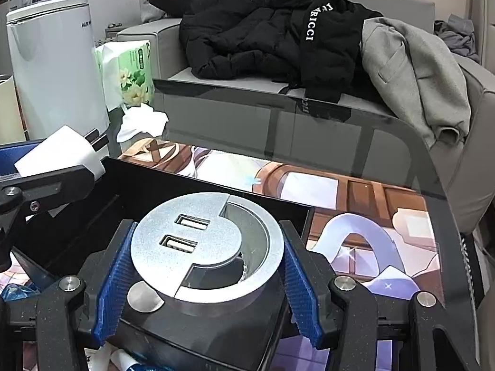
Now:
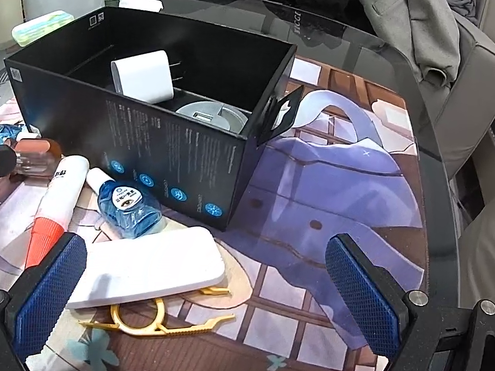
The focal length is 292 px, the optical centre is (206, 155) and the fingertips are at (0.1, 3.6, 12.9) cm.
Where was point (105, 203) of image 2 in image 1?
out of view
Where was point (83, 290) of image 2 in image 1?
out of view
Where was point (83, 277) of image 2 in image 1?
out of view
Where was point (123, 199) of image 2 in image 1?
out of view
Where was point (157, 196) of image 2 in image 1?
out of view
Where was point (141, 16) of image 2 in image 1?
[145, 174]
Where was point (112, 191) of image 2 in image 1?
out of view
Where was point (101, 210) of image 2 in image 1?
out of view
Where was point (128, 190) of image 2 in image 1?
out of view
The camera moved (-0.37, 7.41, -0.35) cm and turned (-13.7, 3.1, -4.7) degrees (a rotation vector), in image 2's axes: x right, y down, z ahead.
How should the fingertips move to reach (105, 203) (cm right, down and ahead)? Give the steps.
In image 1: out of view, so can't triangulate
Estimated depth ~ 15.7 cm
Right of the camera ~ -5.7 cm
Down from the camera ~ 2.7 cm
From the fingertips = (right, down, depth) - fingertips = (-5.7, 2.7, 15.7) - (0.1, 3.6, 12.9) = (-5.8, -0.9, 2.8) cm
Between the fingers? no
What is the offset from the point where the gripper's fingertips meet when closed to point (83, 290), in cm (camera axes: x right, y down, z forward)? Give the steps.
In image 1: out of view, so can't triangulate
Estimated depth ~ 12.0 cm
Right of the camera ~ -5.9 cm
Down from the camera ~ 6.4 cm
From the fingertips = (right, down, depth) - fingertips = (-5.9, 6.4, 12.0) - (0.1, 3.6, 12.9) = (-6.0, 2.8, -0.9) cm
Between the fingers? no
